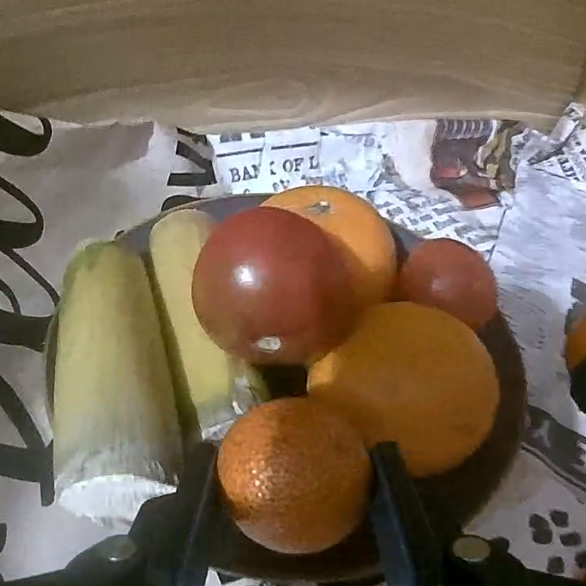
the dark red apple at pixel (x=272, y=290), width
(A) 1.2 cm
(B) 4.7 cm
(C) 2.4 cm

(B)

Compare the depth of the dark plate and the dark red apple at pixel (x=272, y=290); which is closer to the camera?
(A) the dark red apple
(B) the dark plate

(A)

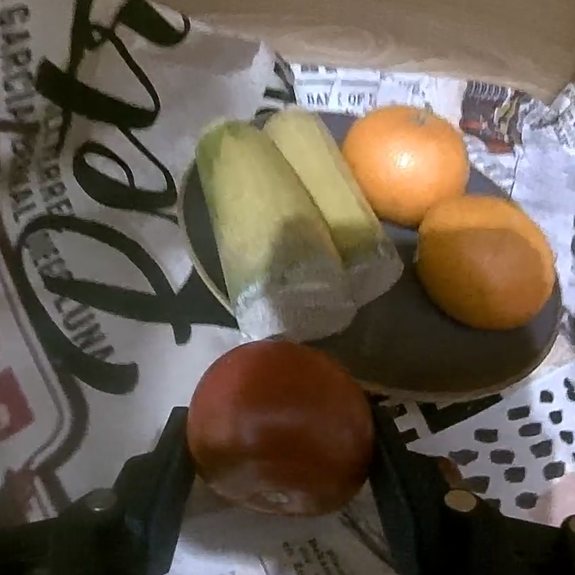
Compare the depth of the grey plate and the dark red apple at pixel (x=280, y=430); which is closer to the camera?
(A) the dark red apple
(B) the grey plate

(A)

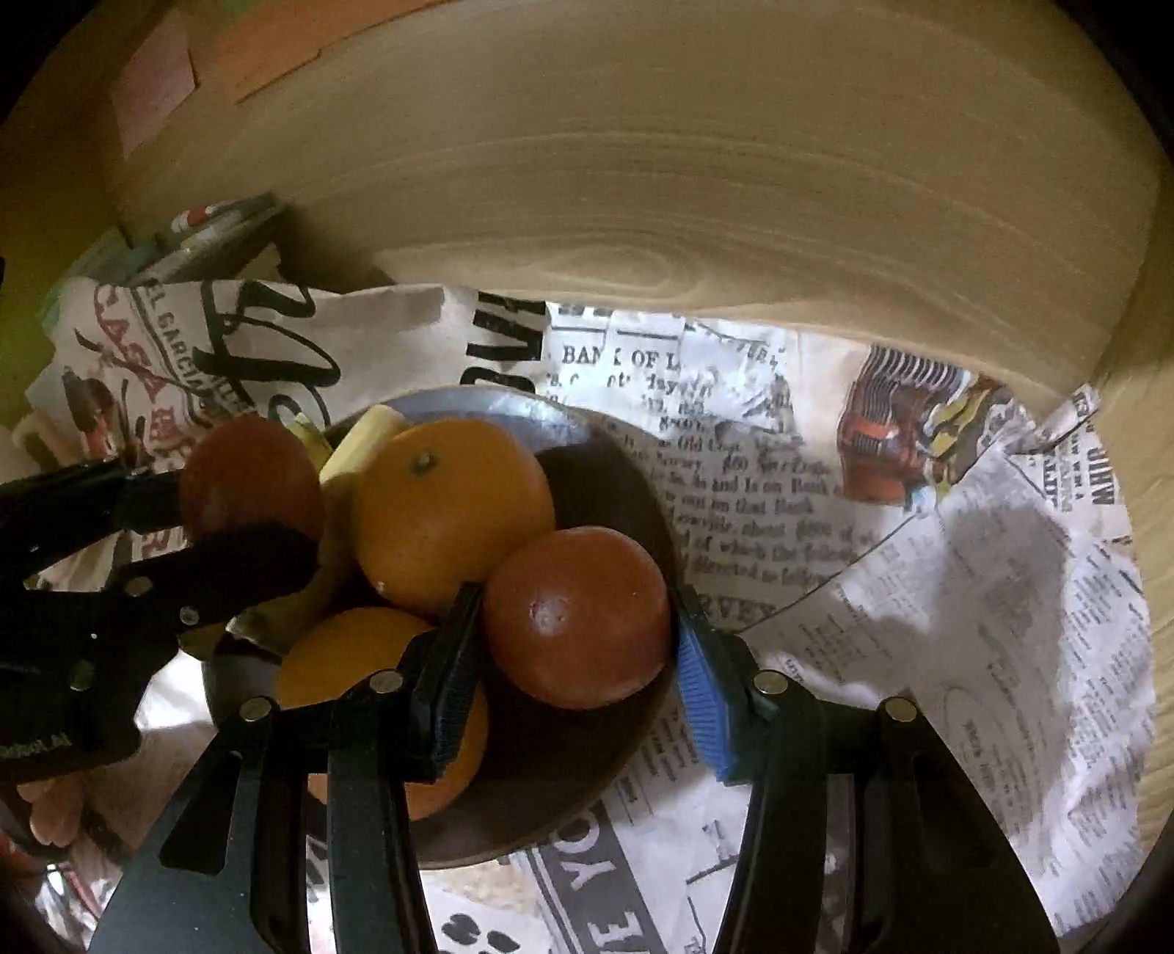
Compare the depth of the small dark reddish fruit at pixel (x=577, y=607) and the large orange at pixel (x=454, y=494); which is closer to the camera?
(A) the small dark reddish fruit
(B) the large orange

(A)

